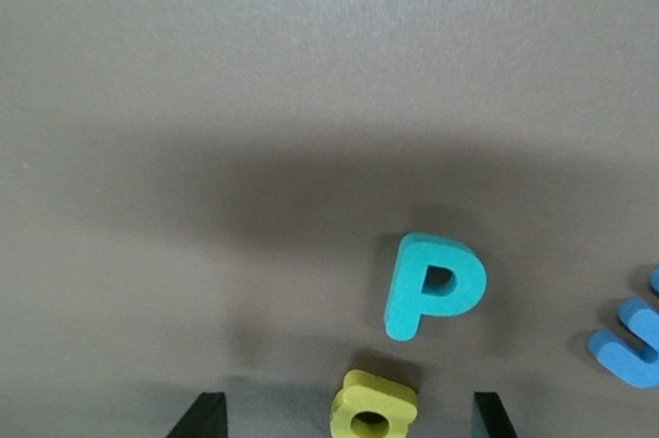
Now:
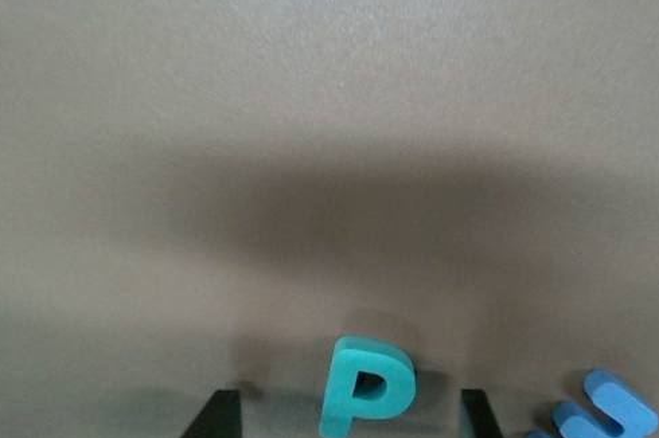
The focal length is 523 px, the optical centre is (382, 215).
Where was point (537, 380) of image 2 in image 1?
[603, 276]
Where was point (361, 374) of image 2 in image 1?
[430, 268]
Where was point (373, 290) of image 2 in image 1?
[441, 183]
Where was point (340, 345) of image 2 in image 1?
[408, 240]
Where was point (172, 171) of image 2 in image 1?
[237, 59]
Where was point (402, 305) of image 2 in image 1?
[471, 199]
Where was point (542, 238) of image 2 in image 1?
[613, 125]
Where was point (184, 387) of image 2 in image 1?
[248, 290]
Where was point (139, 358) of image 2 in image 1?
[201, 260]
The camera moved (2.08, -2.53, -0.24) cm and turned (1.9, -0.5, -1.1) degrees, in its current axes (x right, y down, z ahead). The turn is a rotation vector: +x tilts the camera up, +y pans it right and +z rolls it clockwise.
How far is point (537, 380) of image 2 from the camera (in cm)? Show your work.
Match in image 1: (603, 276)
Lens distortion: small
Without the rotation = (603, 276) rotated by (-1.9, 0.5, 1.1) degrees = (608, 298)
Disparity in y = 298 - 380 = -82 px
Pixels from centre = 298 - 215 = 83 px
Depth = (focal length * move down - pixels from centre * move ahead) / disparity = (523 * (-2.53) - 83 * (-0.24)) / (-82) = (-1323.19 - (-19.92)) / (-82) = -1303.27 / (-82) = 15.9 cm
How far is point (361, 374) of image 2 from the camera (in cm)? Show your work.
Match in image 1: (430, 268)
Lens distortion: small
Without the rotation = (430, 268) rotated by (-1.9, 0.5, 1.1) degrees = (434, 287)
Disparity in y = 287 - 374 = -87 px
Pixels from centre = 287 - 215 = 72 px
Depth = (focal length * move down - pixels from centre * move ahead) / disparity = (523 * (-2.53) - 72 * (-0.24)) / (-87) = (-1323.19 - (-17.28)) / (-87) = -1305.91 / (-87) = 15.0 cm
